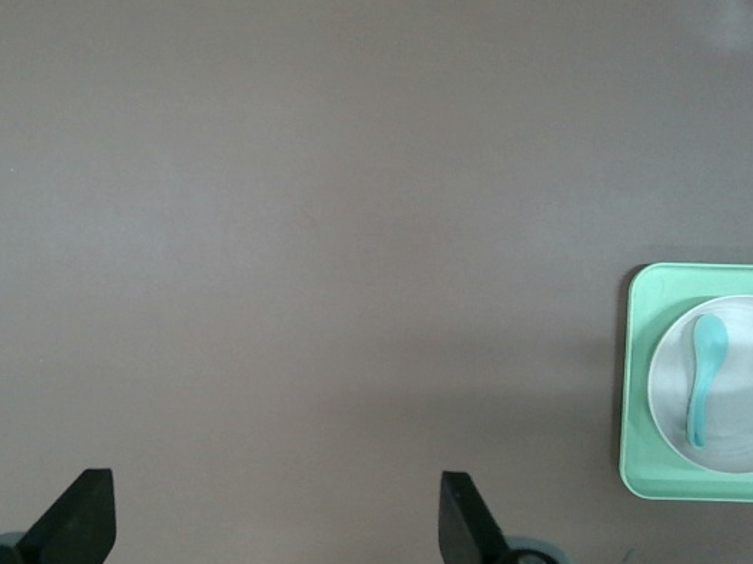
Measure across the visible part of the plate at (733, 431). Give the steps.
Actual size ≈ 18.5 cm
Edges: (705, 303), (705, 467)
Size in pixels = 467 − 303 = 164 px
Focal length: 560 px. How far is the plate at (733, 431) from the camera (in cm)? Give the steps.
Distance from the camera = focal length × actual size ÷ size in pixels = 560 × 18.5 ÷ 164 = 63.2 cm
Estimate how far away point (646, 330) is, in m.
0.615
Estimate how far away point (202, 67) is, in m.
0.610
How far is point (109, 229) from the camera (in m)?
0.615
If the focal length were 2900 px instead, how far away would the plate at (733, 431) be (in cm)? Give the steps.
Distance from the camera = focal length × actual size ÷ size in pixels = 2900 × 18.5 ÷ 164 = 327.1 cm
